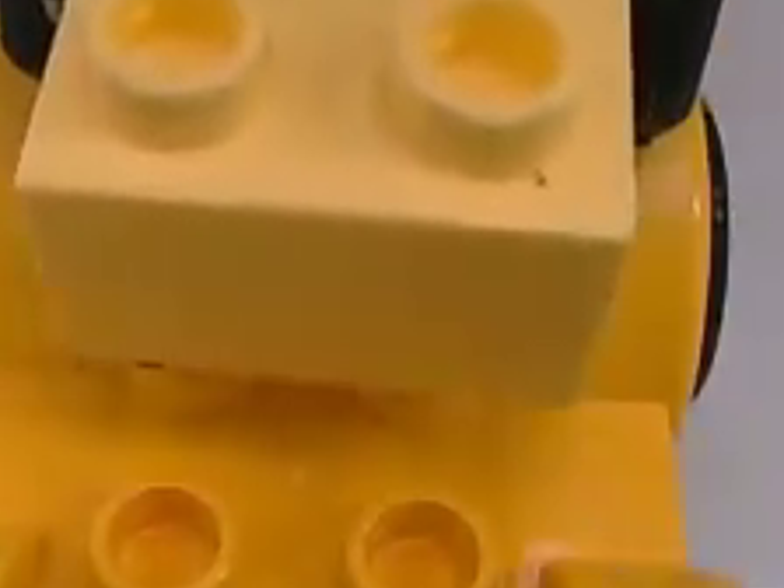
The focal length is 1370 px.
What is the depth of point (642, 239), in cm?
9.7
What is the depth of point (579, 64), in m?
0.076
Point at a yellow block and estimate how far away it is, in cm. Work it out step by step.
Location: (327, 148)
Edge pixels: (49, 61), (629, 94)
Size in pixels = sqrt((629 - 49)**2 + (94 - 61)**2) = 581 px
Actual size ~ 3.3 cm
Distance from the camera = focal length * actual size / size in pixels = 1370 * 3.3 / 581 = 7.8 cm
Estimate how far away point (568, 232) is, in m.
0.074
